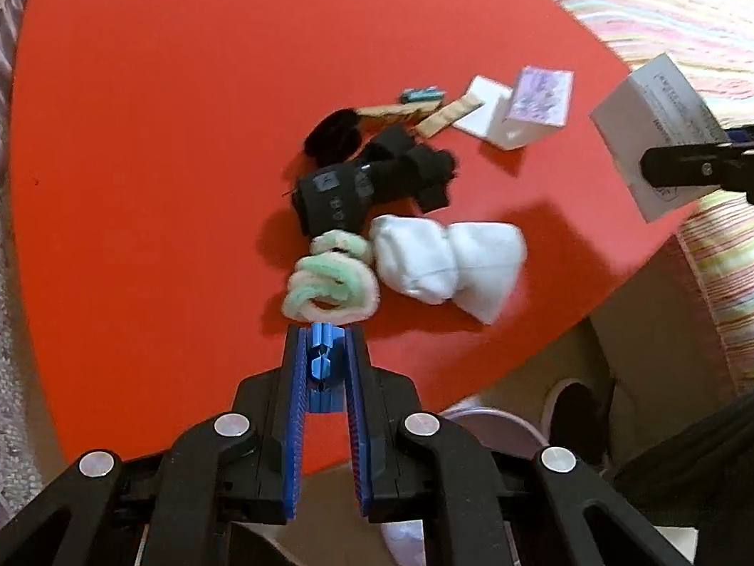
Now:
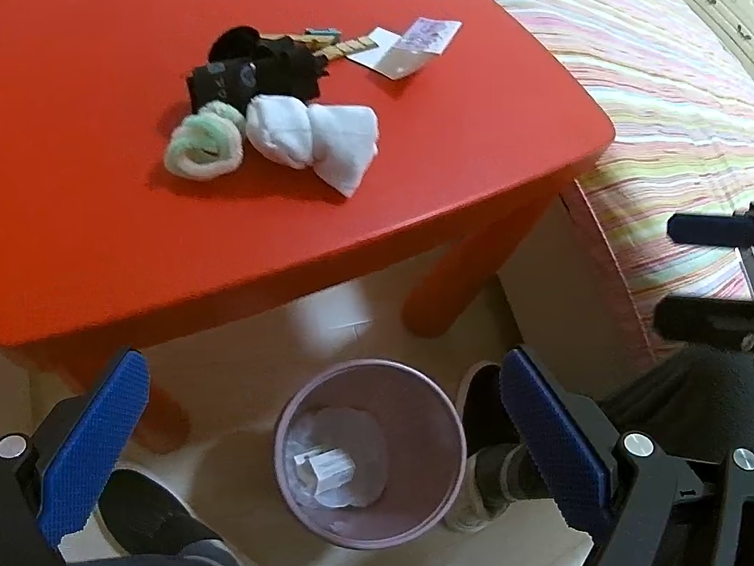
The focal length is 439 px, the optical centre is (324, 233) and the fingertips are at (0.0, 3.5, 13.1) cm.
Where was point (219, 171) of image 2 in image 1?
[350, 318]
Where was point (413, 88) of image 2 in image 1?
[530, 159]
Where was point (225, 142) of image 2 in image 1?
[360, 291]
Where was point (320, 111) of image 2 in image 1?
[463, 241]
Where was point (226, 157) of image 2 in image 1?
[360, 305]
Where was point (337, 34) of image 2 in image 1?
[441, 97]
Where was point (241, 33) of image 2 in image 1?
[342, 118]
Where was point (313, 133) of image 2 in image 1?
[459, 272]
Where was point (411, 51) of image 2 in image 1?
[528, 121]
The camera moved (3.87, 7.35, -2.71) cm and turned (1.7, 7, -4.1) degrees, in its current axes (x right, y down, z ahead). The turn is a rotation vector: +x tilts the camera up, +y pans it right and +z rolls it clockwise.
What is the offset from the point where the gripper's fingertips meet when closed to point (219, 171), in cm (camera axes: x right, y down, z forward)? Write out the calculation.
Match in image 1: (350, 318)
Lens distortion: small
Without the rotation = (350, 318) rotated by (-1.7, -7, 4.1) degrees = (290, 331)
Disparity in y = 331 - 171 = 160 px
Pixels from centre = 331 - 233 = 98 px
Depth = (focal length · move down - pixels from centre · move ahead) / disparity = (439 · 7.35 - 98 · (-2.71)) / 160 = (3226.65 - (-265.58)) / 160 = 3492.23 / 160 = 21.8 cm
Right of the camera ≈ -5.4 cm
Down from the camera ≈ -3.2 cm
Offset = (right, down, depth) - fingertips = (-5.4, -3.2, 21.8) - (0.0, 3.5, 13.1) = (-5.4, -6.7, 8.7) cm
Would the fingertips close on that exact spot? no
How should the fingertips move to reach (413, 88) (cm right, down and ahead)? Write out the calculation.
Match in image 1: (530, 159)
Lens distortion: large, but it has little effect on this depth
Without the rotation = (530, 159) rotated by (-1.7, -7, 4.1) degrees = (471, 188)
Disparity in y = 188 - 88 = 100 px
Pixels from centre = 188 - 233 = -45 px
Depth = (focal length · move down - pixels from centre · move ahead) / disparity = (439 · 7.35 - (-45) · (-2.71)) / 100 = (3226.65 - 121.95) / 100 = 3104.7 / 100 = 31.0 cm
Right of the camera ≈ 6.6 cm
Down from the camera ≈ -10.8 cm
Offset = (right, down, depth) - fingertips = (6.6, -10.8, 31.0) - (0.0, 3.5, 13.1) = (6.6, -14.3, 17.9) cm
Would the fingertips close on that exact spot? no
